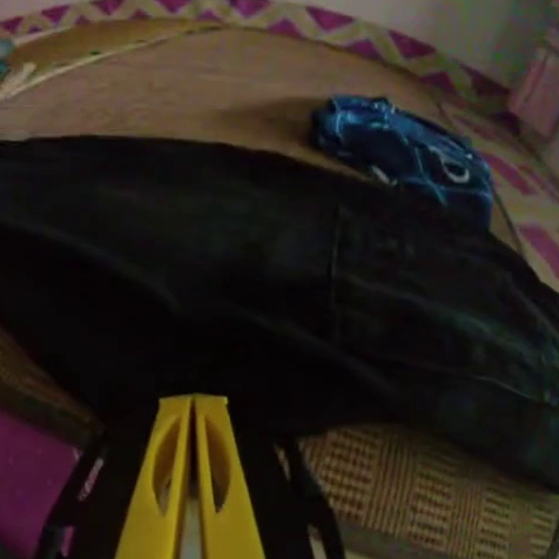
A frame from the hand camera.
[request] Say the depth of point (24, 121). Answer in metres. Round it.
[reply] 0.49 m
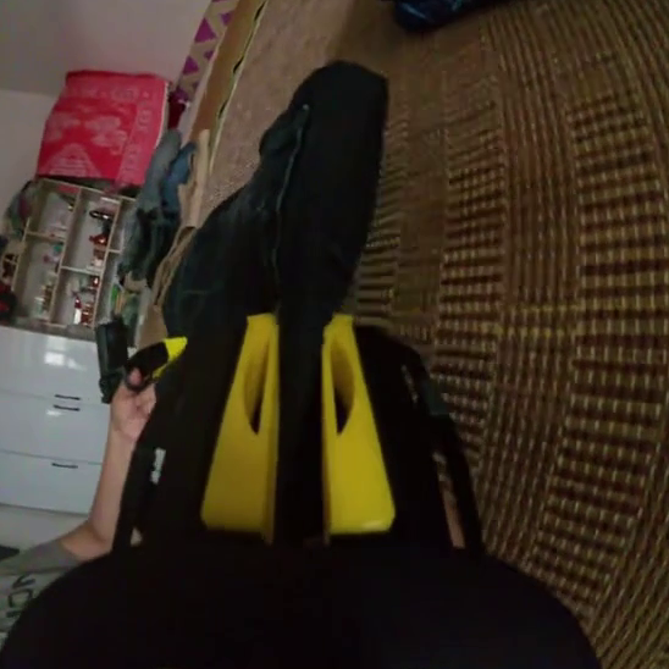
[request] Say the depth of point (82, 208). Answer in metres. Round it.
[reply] 2.48 m
